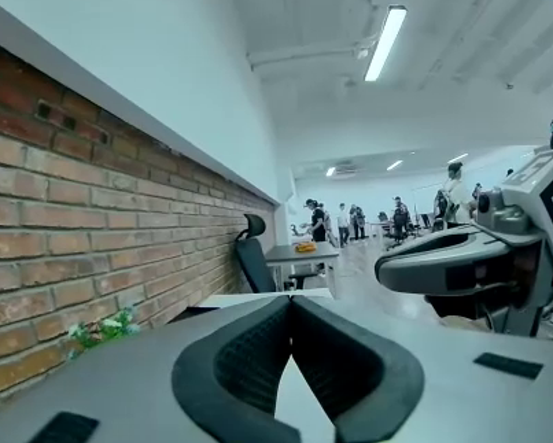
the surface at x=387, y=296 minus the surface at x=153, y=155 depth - 194 centimetres.
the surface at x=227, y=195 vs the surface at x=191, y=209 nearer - The surface at x=191, y=209.
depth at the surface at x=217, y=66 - 100 centimetres.
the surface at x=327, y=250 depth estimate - 234 centimetres.
